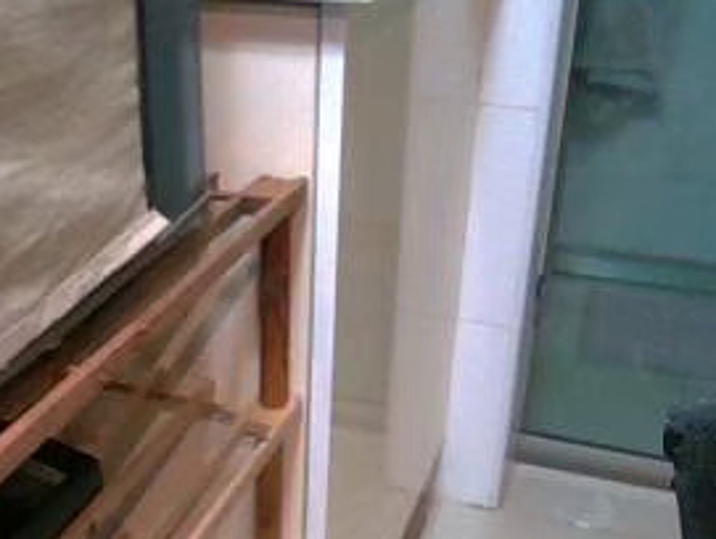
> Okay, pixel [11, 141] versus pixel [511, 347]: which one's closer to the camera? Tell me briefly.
Pixel [11, 141].
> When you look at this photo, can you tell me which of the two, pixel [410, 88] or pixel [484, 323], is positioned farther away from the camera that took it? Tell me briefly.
Pixel [484, 323] sits farther back.
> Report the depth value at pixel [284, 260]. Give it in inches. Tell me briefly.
Looks like 30.0 inches.
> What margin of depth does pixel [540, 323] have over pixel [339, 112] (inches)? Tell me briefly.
Pixel [540, 323] is farther by 28.0 inches.
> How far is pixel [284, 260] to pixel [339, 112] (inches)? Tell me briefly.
Roughly 4.4 inches in a straight line.
